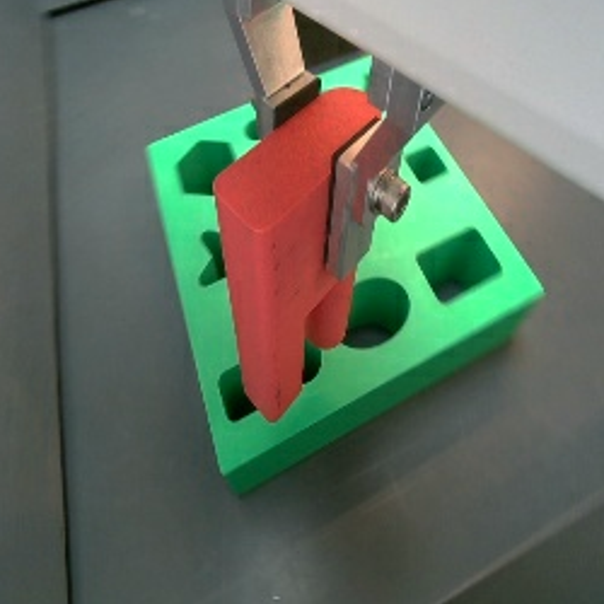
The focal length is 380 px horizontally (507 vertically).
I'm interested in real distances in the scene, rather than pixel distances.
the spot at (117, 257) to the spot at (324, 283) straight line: 0.264 m
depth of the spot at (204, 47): 0.473 m
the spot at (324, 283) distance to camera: 0.151 m
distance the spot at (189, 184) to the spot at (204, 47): 0.212 m
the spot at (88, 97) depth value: 0.440 m
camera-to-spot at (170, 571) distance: 0.240 m
